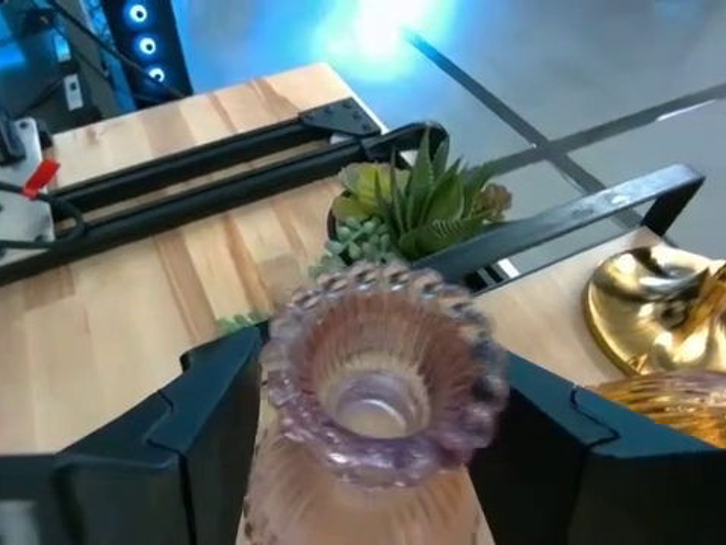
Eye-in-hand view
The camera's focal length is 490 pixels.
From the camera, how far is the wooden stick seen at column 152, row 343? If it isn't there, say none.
none
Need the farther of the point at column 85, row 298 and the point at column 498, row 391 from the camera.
The more distant is the point at column 85, row 298.
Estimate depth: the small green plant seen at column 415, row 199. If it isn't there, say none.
Maybe 297 mm.
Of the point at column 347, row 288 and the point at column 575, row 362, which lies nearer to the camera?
The point at column 347, row 288, it seems.
